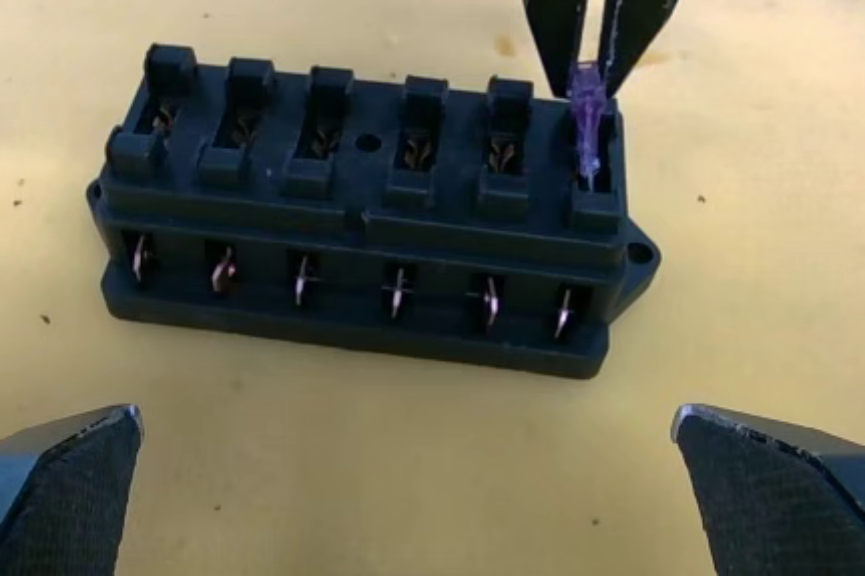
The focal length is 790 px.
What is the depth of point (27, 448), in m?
0.079
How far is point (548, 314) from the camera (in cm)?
14.3
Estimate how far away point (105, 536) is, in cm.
9.1
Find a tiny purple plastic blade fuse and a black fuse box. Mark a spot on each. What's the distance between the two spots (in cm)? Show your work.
Tiny purple plastic blade fuse: pixel (585, 81), depth ≈ 13.9 cm
Black fuse box: pixel (420, 219), depth ≈ 13.5 cm
Difference across the image ≈ 3.9 cm
Depth difference = 13.9 − 13.5 = 0.4 cm
Distance = √(difference across the image² + depth difference²) = √(3.9² + 0.4²) = 3.9 cm
